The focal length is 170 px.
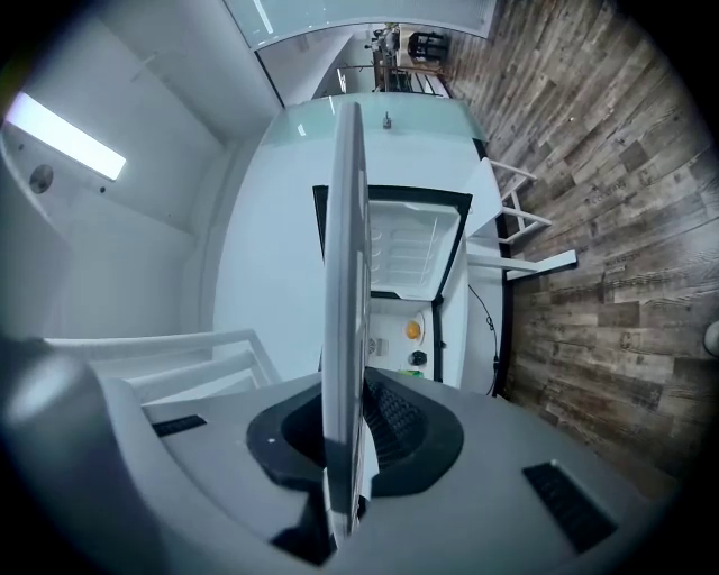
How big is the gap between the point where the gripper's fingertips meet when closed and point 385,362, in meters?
0.763

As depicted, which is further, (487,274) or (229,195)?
(229,195)

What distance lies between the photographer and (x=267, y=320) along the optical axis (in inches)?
45.82

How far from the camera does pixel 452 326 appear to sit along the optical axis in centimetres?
54.9

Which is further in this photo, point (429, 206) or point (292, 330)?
point (292, 330)

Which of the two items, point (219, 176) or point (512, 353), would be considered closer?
point (512, 353)

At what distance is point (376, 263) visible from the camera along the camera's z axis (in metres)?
0.577

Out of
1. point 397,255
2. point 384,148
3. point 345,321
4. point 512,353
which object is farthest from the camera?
point 384,148

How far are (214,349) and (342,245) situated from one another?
1783mm

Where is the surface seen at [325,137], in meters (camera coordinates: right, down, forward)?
(-0.344, -1.502, 1.361)

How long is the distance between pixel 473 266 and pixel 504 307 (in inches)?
15.06

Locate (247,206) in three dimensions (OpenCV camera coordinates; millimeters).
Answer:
(-1061, -769, 1352)

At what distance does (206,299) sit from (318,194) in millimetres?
1607

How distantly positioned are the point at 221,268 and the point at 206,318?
0.487 metres

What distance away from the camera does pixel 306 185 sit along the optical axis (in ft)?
4.210

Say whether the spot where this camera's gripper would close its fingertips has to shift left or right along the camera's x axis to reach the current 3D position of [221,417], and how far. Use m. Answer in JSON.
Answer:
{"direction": "left", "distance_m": 0.045}

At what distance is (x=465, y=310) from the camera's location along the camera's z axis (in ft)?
1.598

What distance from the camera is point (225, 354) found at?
116.0 cm

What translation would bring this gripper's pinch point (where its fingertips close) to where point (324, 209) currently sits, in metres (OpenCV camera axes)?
(-0.096, -0.278, 0.355)

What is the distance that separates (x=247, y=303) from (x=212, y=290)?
1.553 feet

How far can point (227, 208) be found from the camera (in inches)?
55.02

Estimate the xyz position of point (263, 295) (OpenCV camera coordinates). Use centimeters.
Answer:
(-73.3, 6.9, 119.5)

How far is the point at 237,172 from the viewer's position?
1476mm

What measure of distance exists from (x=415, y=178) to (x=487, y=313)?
1152mm

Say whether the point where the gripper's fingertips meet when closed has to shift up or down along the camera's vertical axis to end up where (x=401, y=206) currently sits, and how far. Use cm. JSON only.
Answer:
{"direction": "up", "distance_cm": 26.6}

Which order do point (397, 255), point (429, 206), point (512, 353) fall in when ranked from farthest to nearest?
point (512, 353) > point (397, 255) > point (429, 206)

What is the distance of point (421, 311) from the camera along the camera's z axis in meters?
0.746
